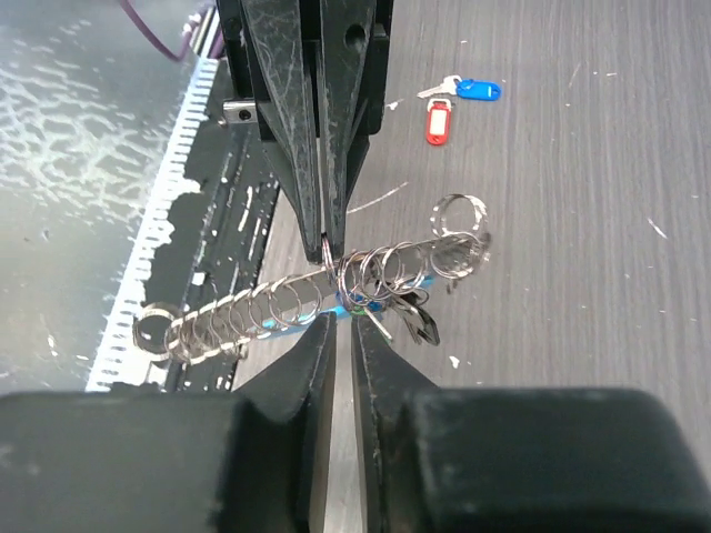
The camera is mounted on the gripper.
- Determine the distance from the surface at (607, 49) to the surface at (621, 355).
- Approximately 34.9 centimeters.
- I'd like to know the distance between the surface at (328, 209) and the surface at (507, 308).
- It comes to 28.5 centimeters.
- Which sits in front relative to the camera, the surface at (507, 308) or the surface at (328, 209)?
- The surface at (328, 209), I think.
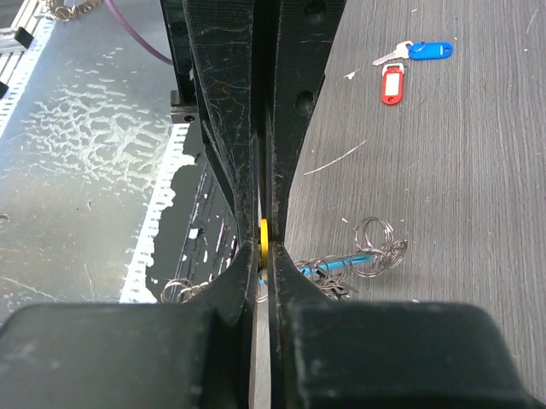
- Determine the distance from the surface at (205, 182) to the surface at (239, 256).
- Approximately 30.9 centimeters.
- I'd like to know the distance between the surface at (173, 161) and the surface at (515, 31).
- It comes to 43.4 centimeters.
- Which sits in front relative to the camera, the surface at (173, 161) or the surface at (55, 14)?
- The surface at (173, 161), I think.
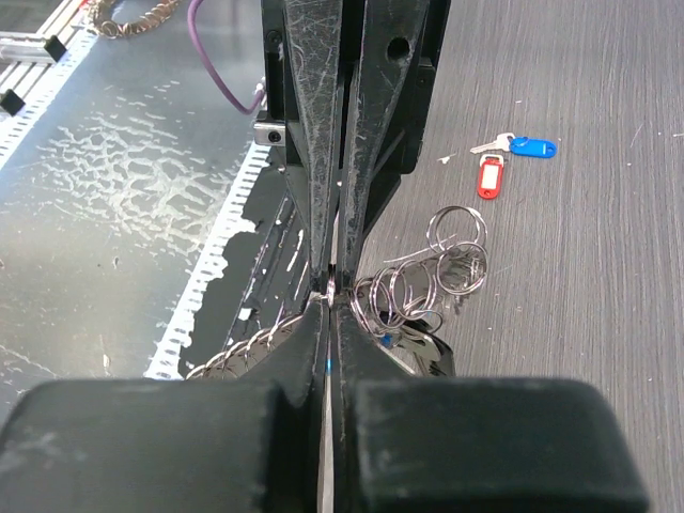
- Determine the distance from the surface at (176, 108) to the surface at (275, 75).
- Approximately 44.0 centimeters.
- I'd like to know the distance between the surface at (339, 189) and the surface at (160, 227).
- It comes to 39.1 centimeters.
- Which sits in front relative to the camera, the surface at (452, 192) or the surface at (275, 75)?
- The surface at (275, 75), I think.
